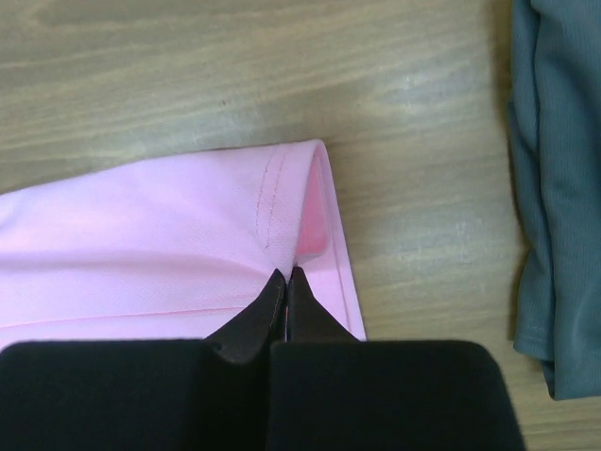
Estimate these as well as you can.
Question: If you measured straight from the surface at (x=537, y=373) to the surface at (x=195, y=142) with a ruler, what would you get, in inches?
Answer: 8.9

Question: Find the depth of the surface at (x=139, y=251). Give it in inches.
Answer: 7.9

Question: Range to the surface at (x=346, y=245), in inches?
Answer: 7.7

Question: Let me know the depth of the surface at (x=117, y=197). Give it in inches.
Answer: 7.8

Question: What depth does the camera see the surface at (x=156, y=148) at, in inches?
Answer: 7.6

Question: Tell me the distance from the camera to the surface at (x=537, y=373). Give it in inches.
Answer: 8.0

